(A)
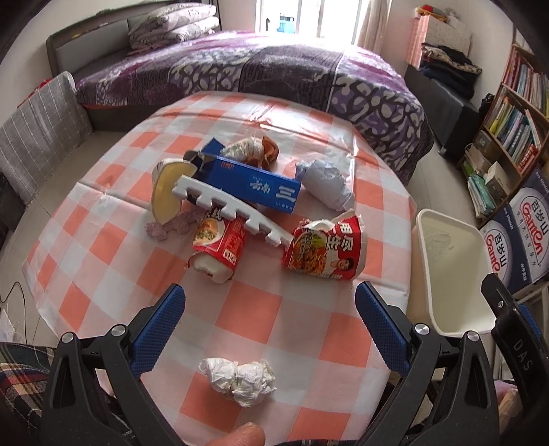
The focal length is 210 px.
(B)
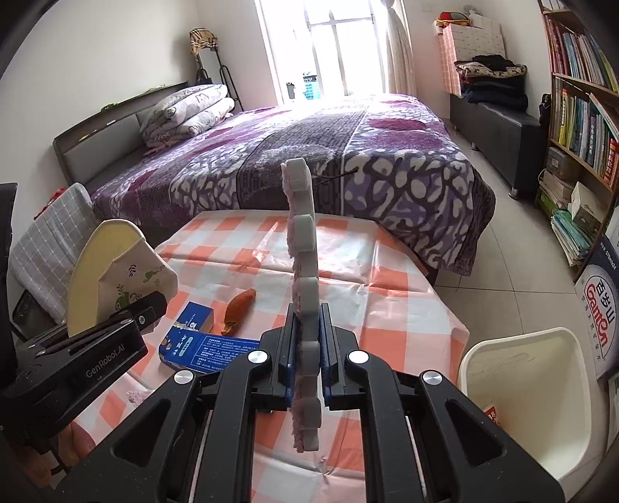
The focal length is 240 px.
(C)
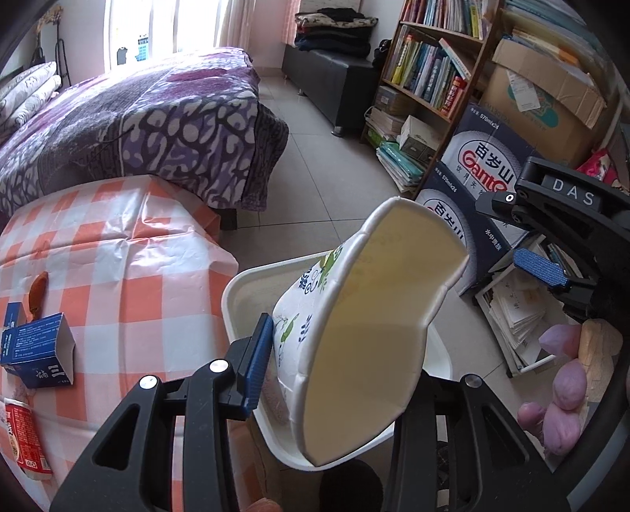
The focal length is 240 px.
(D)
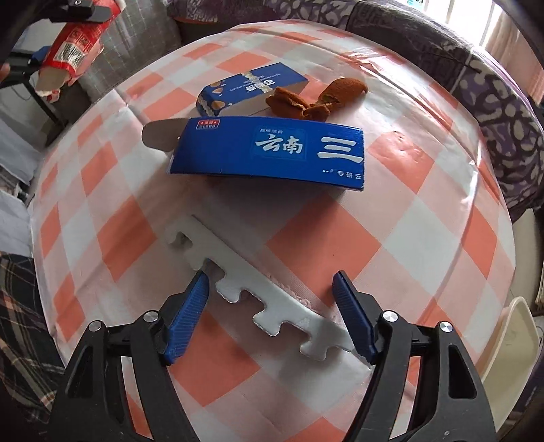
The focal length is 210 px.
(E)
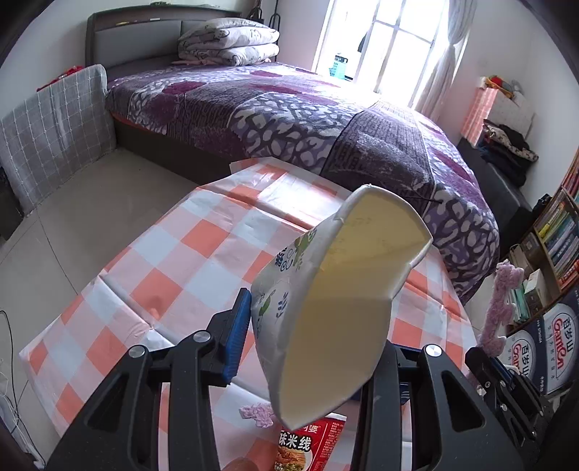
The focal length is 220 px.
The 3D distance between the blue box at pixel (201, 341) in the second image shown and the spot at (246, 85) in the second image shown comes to 109.8 inches.
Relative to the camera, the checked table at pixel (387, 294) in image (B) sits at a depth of 12.0 inches.
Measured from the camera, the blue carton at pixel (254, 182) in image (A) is 8.3 inches away.
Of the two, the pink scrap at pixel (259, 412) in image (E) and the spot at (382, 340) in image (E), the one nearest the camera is the spot at (382, 340) in image (E).
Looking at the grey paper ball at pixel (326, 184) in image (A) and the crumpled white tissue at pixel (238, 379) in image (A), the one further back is the grey paper ball.
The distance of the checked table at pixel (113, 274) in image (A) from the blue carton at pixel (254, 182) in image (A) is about 7.9 inches.
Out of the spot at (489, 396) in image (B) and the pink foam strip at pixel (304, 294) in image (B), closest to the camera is the pink foam strip at pixel (304, 294) in image (B).
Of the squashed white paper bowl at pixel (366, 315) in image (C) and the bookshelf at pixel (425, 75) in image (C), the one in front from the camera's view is the squashed white paper bowl.
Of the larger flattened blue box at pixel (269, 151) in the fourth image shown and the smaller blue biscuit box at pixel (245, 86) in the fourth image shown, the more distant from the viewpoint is the smaller blue biscuit box.
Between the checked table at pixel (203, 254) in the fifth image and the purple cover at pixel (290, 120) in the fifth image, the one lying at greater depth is the purple cover.
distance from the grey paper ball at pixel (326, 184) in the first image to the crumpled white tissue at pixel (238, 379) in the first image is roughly 8.5 inches
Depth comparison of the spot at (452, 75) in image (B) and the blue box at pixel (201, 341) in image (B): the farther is the spot at (452, 75) in image (B).
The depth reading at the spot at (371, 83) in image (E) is 72.6 inches.
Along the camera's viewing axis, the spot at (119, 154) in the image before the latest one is 6.9 inches out.
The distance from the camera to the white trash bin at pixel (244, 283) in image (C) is 10.3 inches.
